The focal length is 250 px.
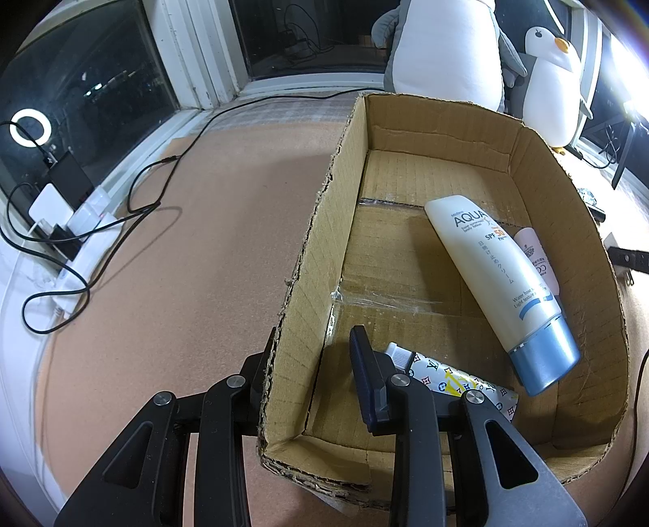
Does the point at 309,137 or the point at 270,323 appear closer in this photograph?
the point at 270,323

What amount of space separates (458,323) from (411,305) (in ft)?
0.101

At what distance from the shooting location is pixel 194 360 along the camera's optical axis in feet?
0.451

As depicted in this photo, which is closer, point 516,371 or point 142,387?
point 516,371

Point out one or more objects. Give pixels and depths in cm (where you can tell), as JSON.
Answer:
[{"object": "blue cap", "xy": [545, 355]}, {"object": "pink tube", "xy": [538, 256]}, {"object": "patterned tube", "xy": [458, 381], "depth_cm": 9.7}, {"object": "white power strip", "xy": [73, 227]}, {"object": "cardboard box", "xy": [308, 251], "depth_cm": 9.5}]

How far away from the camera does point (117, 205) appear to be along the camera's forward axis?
25.3 centimetres

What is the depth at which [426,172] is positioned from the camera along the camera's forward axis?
19.5cm

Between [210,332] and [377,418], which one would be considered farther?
[210,332]

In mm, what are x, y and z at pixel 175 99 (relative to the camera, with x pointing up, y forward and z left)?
(338, 347, 288)

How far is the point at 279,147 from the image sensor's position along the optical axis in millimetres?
253

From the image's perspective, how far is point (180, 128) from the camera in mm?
348

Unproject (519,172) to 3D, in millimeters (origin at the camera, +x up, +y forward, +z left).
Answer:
(95, 169, -192)

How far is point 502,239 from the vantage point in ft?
0.394

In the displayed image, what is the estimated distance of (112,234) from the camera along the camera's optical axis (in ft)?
0.680

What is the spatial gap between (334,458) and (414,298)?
97mm

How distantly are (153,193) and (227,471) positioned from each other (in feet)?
1.018

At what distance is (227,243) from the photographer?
0.185 meters

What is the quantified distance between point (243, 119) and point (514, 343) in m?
0.424
